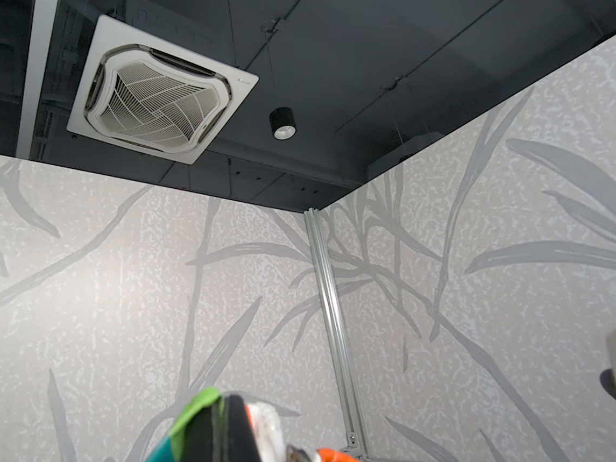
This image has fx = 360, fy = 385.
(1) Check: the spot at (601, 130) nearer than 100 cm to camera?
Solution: Yes
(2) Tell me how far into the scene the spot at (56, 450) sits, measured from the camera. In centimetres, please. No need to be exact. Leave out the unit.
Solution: 49
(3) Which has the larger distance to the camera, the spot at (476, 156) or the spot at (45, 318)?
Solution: spot at (476, 156)
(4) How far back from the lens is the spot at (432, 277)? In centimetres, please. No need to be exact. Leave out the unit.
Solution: 83
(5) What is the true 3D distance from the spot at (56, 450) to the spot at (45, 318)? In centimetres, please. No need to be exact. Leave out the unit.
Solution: 19
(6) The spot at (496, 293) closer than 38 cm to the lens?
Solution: No
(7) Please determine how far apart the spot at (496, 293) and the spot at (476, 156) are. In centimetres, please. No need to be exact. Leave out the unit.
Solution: 24
